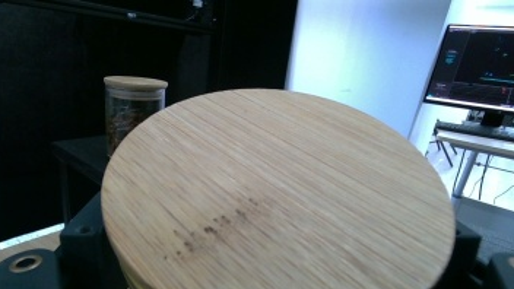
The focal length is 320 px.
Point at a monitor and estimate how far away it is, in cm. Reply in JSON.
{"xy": [482, 72], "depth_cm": 141.0}
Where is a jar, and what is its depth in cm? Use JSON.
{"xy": [133, 92], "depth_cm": 32.7}
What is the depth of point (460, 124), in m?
1.486
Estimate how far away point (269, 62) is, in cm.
163.3
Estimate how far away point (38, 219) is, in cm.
129.9
